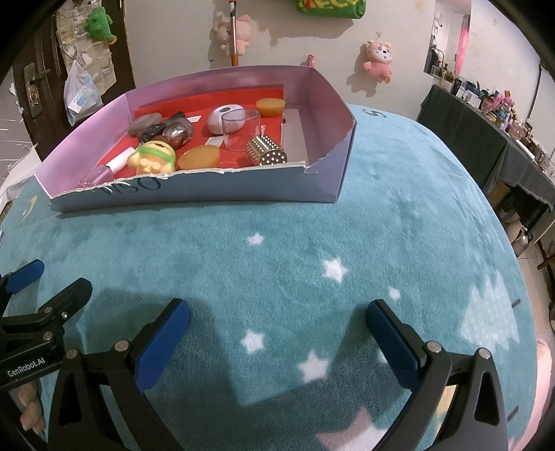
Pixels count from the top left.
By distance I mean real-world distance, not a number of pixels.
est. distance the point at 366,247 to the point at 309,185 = 2.2 inches
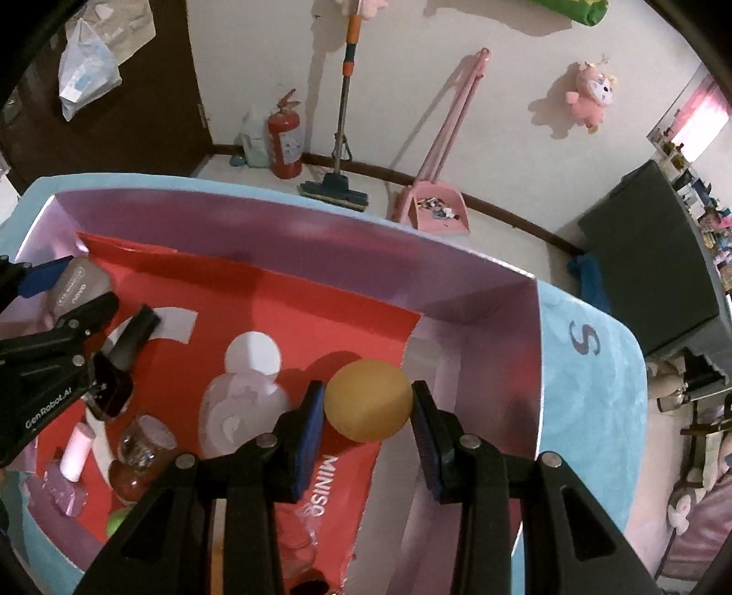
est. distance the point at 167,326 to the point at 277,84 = 43.3 inches
